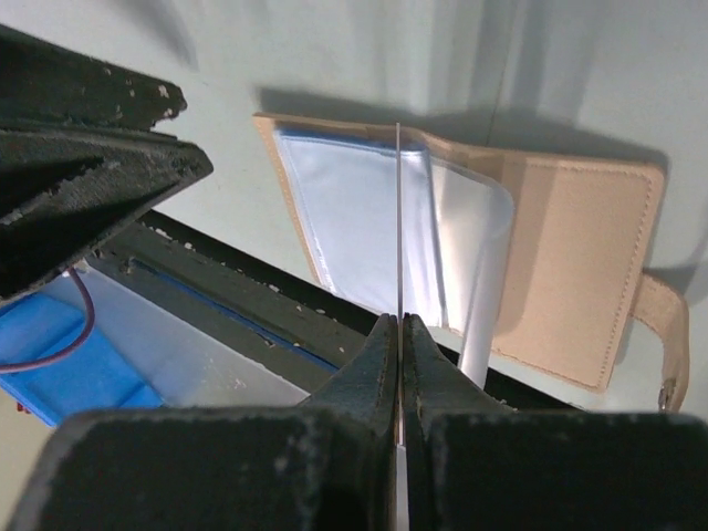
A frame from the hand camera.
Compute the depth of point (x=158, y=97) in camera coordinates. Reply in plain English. The camera is separated from point (x=158, y=97) by 211 millimeters.
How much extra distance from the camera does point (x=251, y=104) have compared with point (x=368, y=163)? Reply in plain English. The depth gap between point (x=368, y=163) and the farther point (x=251, y=104) is 33 millimeters.
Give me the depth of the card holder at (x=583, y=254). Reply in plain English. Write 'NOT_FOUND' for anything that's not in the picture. From the viewpoint of this photo, the card holder at (x=583, y=254) is 159 millimeters away.
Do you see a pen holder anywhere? no
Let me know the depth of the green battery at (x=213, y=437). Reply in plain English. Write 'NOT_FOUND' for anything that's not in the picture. NOT_FOUND
